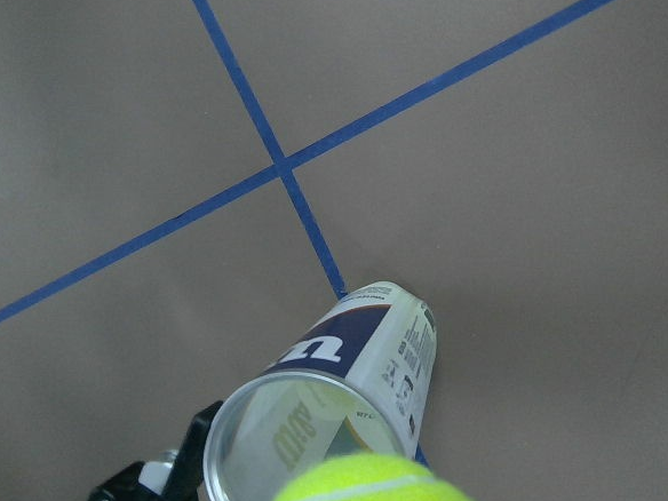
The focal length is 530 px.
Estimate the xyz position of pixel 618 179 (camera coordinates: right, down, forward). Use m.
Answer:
(0.187, -0.047, 0.350)

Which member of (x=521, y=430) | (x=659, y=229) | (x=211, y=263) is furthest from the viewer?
(x=211, y=263)

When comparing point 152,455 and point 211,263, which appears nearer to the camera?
point 211,263

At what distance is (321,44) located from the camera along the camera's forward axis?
38.0 centimetres

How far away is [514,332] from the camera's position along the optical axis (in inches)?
14.71

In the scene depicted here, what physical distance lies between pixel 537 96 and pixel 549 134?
2.7cm

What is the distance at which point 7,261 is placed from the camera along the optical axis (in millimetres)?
453

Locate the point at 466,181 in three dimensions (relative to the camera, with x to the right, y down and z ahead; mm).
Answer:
(92, -48, 370)

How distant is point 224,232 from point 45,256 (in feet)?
0.545

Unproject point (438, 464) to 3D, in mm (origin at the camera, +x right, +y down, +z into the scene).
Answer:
(78, 159, 395)

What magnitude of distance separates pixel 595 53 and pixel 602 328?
7.21 inches

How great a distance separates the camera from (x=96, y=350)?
0.444 meters

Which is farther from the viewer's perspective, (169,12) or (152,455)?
(152,455)

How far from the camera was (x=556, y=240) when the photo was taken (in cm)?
36.2

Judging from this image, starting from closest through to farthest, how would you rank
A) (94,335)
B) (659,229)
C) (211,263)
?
(659,229), (211,263), (94,335)

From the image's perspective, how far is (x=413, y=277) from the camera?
384 mm

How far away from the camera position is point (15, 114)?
0.437 m

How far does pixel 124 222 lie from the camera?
16.80 inches

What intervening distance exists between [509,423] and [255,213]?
0.241 m

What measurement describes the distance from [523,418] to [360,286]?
14.8 centimetres

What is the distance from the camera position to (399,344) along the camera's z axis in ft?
0.852

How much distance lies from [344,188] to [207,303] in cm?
14.4
